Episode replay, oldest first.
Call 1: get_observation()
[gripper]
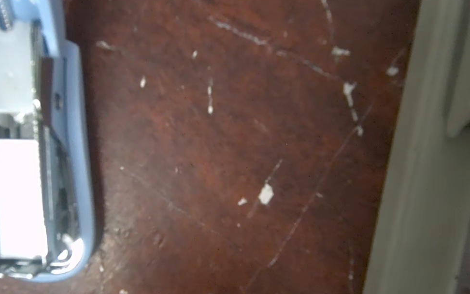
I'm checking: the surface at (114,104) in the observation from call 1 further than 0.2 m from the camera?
No.

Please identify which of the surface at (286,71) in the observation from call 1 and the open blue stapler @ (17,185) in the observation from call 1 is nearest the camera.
In the depth comparison of the surface at (286,71) in the observation from call 1 and the open blue stapler @ (17,185) in the observation from call 1, the closer one is the open blue stapler @ (17,185) in the observation from call 1.

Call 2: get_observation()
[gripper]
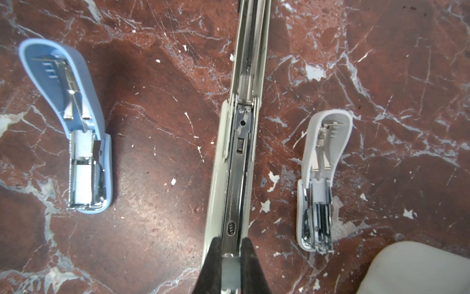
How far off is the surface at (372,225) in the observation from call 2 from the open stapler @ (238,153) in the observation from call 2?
Taking depth into account, the open stapler @ (238,153) in the observation from call 2 and the surface at (372,225) in the observation from call 2 are 0.149 m apart.

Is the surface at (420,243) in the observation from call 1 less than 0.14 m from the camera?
Yes.

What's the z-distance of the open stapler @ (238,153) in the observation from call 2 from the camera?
In camera coordinates, the open stapler @ (238,153) in the observation from call 2 has a depth of 0.123 m.

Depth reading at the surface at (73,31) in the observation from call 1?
Measured from the camera, the surface at (73,31) in the observation from call 1 is 0.086 m away.

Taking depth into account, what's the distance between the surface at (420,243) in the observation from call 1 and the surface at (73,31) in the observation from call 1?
As the crow flies, the surface at (420,243) in the observation from call 1 to the surface at (73,31) in the observation from call 1 is 0.103 m.

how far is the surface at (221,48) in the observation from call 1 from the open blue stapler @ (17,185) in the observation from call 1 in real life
The real-world distance between the open blue stapler @ (17,185) in the observation from call 1 and the surface at (221,48) in the observation from call 1 is approximately 0.059 m.

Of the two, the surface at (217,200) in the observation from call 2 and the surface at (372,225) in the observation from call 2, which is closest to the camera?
Of the surface at (217,200) in the observation from call 2 and the surface at (372,225) in the observation from call 2, the one in front from the camera's view is the surface at (217,200) in the observation from call 2.

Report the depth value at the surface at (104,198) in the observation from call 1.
The photo places the surface at (104,198) in the observation from call 1 at a depth of 0.088 m.

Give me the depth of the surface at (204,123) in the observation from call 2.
The camera sees the surface at (204,123) in the observation from call 2 at a depth of 0.147 m.

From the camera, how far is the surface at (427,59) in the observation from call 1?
Judging by eye, the surface at (427,59) in the observation from call 1 is 0.088 m from the camera.

